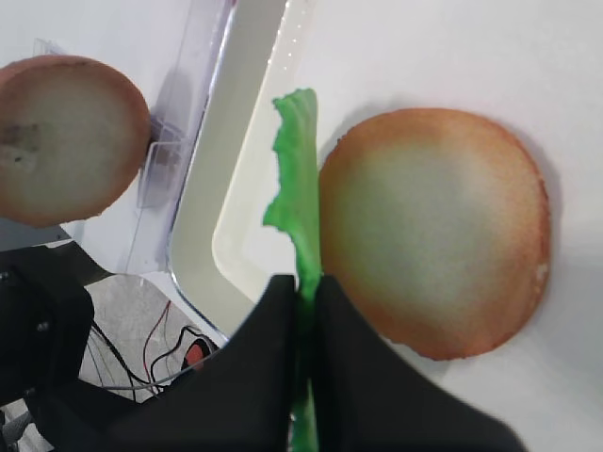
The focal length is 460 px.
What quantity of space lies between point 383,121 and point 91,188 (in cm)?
17.2

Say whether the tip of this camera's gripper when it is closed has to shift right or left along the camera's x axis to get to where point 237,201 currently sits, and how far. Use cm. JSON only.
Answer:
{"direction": "left", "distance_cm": 3.6}

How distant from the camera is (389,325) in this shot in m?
0.19

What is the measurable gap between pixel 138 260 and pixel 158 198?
0.05m

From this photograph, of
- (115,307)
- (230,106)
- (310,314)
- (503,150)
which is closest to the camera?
(310,314)

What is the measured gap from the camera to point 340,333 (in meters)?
0.09

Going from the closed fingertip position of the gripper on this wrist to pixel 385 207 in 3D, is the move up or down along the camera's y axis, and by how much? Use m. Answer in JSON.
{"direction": "up", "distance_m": 0.027}

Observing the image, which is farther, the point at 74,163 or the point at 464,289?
the point at 74,163

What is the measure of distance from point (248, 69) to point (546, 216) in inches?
5.82

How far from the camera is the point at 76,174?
0.25m

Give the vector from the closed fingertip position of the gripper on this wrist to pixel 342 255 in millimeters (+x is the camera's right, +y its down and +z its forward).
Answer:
(17, -6, 75)

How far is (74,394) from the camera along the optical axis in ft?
1.30

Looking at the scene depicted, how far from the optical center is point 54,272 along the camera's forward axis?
0.39 m

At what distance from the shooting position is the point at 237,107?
0.23 meters

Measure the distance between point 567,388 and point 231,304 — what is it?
0.531 ft

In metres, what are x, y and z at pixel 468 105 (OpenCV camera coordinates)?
(0.063, -0.041, 0.178)

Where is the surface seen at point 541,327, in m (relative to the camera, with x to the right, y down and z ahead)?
(0.089, 0.044, 0.175)

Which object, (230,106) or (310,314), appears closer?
(310,314)

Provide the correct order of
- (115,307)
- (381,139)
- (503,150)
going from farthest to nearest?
(115,307) → (381,139) → (503,150)

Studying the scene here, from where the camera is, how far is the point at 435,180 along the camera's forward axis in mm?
172

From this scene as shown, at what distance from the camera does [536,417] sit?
0.18 metres

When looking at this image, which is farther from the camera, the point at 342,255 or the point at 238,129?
the point at 238,129

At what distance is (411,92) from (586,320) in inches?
4.24

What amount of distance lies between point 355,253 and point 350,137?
4.8 cm

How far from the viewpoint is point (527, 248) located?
158 millimetres

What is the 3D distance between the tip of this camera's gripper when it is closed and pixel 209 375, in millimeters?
51

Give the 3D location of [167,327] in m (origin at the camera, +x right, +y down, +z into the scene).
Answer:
(-0.488, 0.413, 1.644)
